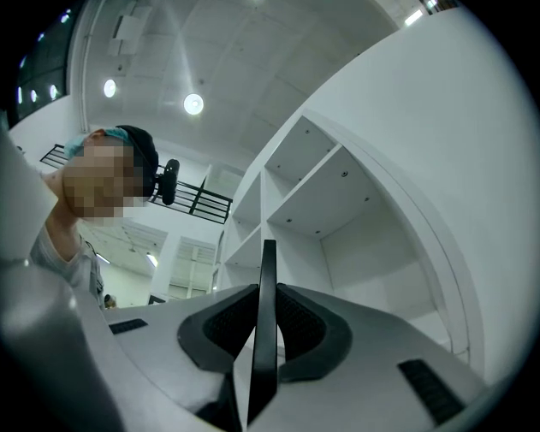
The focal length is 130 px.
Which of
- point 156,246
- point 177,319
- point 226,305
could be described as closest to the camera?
point 177,319

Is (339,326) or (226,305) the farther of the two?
(226,305)

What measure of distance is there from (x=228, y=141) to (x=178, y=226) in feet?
7.245

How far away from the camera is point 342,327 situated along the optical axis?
44 mm

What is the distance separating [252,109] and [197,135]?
1.389 meters

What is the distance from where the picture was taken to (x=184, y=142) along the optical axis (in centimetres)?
258.0

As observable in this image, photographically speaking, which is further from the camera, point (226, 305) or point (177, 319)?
point (226, 305)

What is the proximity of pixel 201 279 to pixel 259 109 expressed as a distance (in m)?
4.321

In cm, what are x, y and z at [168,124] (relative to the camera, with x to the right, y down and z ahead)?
(-234.7, -214.1, 216.7)

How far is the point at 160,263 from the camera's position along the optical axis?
1766 mm

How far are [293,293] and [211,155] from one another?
361.1 cm

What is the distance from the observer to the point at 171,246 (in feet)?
6.389

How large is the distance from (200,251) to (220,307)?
3.043 m

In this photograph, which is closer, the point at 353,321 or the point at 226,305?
the point at 353,321

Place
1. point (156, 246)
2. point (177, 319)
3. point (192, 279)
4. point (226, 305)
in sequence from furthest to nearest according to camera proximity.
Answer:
point (192, 279)
point (156, 246)
point (226, 305)
point (177, 319)

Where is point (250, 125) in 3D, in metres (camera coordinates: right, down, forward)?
(-0.439, -2.052, 2.571)

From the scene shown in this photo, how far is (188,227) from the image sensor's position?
2.195 metres

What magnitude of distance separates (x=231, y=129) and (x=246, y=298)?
333.5cm

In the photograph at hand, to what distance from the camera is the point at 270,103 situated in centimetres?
224.4

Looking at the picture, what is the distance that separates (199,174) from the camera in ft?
9.948

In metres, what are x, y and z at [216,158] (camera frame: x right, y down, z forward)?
(-1.363, -1.485, 3.048)

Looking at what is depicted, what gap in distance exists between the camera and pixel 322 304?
0.068 m

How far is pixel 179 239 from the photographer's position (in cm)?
203.7
